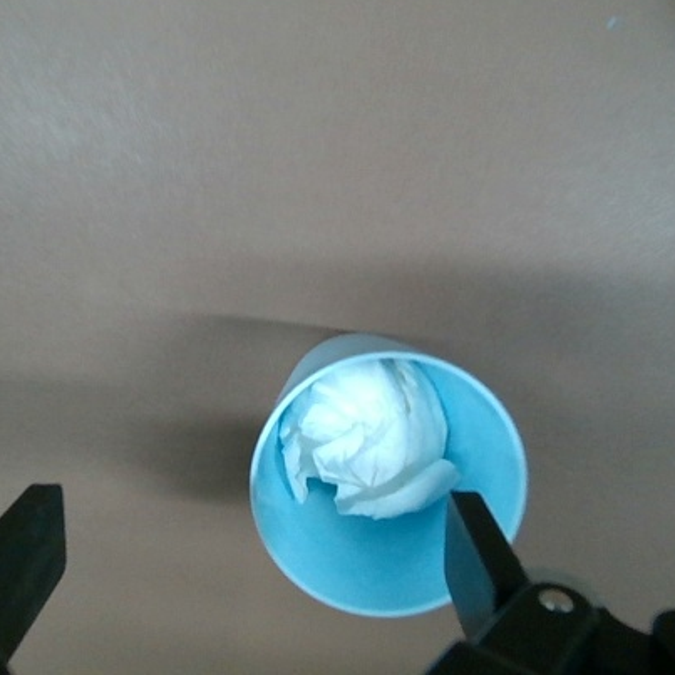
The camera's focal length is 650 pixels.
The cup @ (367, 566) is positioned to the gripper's right.
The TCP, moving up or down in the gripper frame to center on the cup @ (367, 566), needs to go 2.9 cm down.
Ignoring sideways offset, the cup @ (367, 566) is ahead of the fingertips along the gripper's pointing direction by 3.2 cm.
